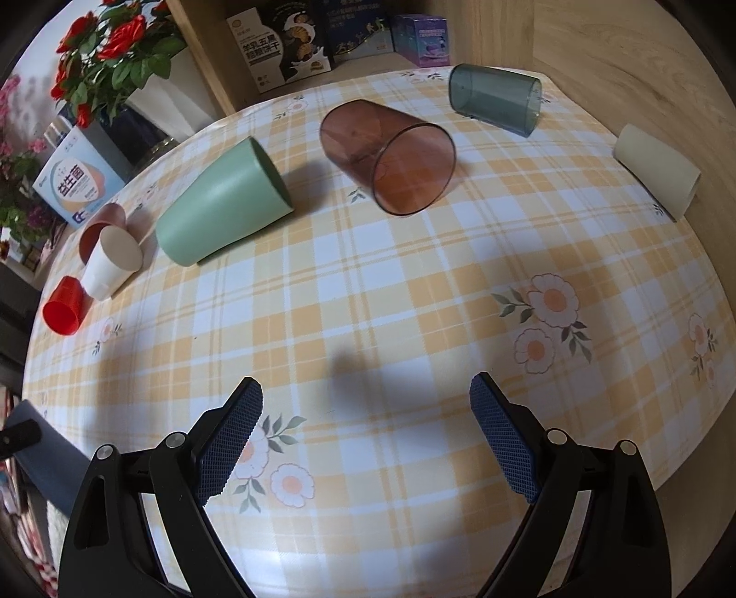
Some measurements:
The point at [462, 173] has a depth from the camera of 21.1cm.
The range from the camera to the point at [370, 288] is 17.8cm.
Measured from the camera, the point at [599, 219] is 16.9cm away.
